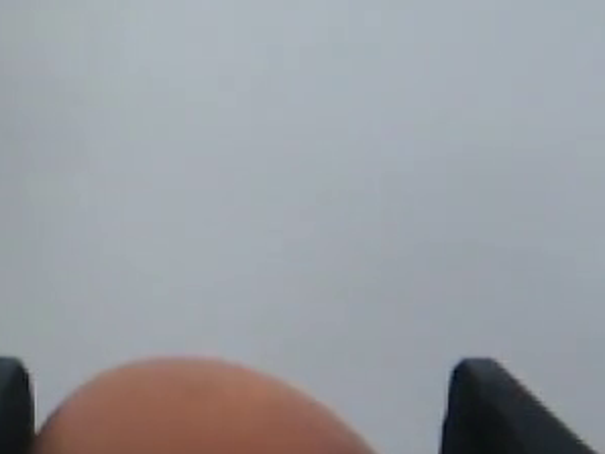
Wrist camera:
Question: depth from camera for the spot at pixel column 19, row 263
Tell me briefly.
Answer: That's 33.4 centimetres.

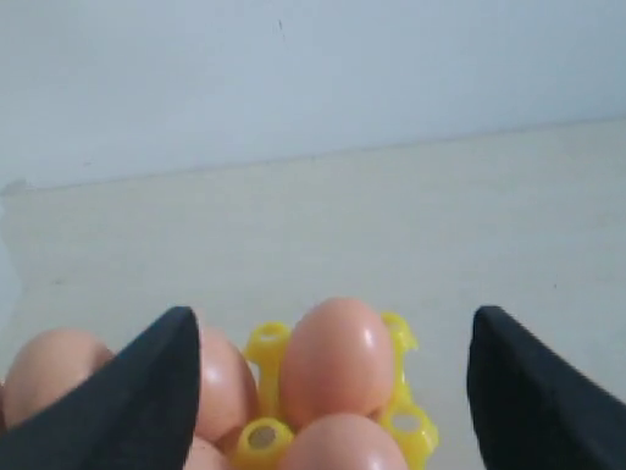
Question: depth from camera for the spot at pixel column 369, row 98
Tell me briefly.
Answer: That's 39.5 centimetres.

